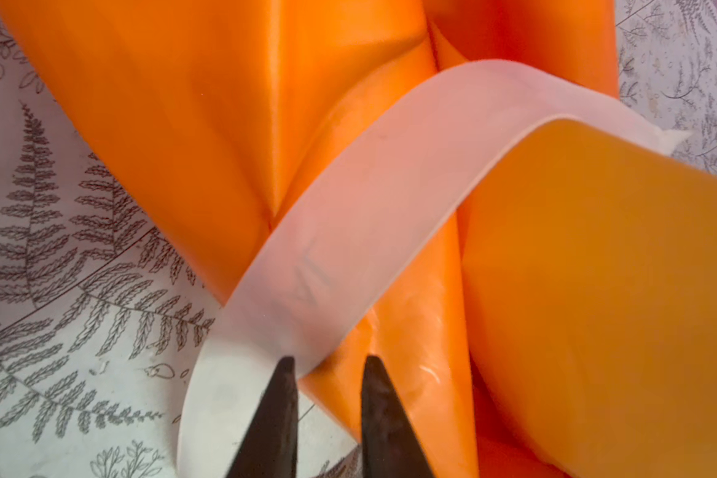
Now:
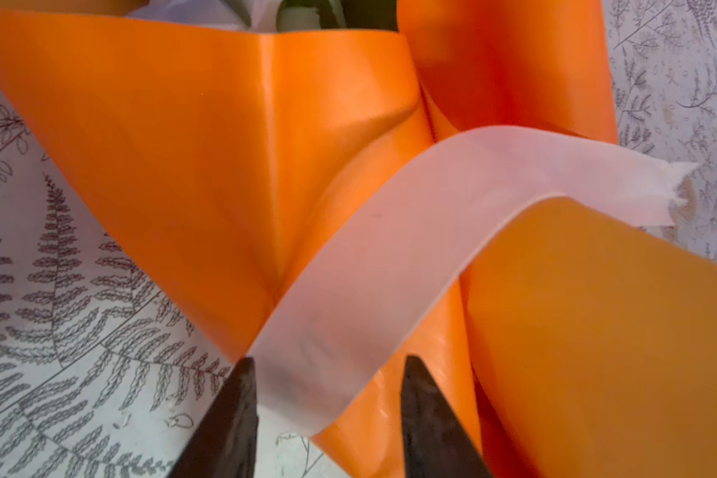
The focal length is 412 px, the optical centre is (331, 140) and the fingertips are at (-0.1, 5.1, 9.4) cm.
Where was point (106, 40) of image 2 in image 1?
out of view
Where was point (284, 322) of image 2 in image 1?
[279, 249]
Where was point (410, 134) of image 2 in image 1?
[416, 64]
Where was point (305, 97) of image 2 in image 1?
[312, 3]
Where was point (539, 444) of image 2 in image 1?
[527, 402]
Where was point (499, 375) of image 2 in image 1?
[489, 331]
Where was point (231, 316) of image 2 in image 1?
[223, 243]
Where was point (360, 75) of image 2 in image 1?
out of view
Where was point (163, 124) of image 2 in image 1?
[157, 22]
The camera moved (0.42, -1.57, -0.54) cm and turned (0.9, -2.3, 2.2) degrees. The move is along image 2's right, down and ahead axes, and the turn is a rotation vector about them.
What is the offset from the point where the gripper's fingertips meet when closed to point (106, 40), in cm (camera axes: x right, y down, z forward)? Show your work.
Same point in image 1: out of view, so can't triangulate
Depth by eye ~ 8.3 cm
Right of the camera = (x - centre x) * depth / focal length = (106 - 331) * 8.3 / 412 = -4.5 cm
Down from the camera = (y - centre y) * depth / focal length = (40 - 140) * 8.3 / 412 = -2.0 cm
Offset = (right, down, depth) - fingertips = (-4.5, -2.0, 8.3) - (-0.1, 5.1, 9.4) = (-4.4, -7.1, -1.1) cm
Between the fingers? no
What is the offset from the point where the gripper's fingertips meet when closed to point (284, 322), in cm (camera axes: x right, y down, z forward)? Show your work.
Same point in image 1: (279, 249)
Lens distortion: small, but non-square pixels can throw off triangulation
Depth by eye ~ 9.4 cm
Right of the camera ~ -1.1 cm
Down from the camera ~ 3.8 cm
Offset = (right, down, depth) - fingertips = (-1.1, 3.8, 9.4) - (-0.1, 5.1, 9.4) = (-1.0, -1.3, 0.0) cm
Between the fingers? maybe
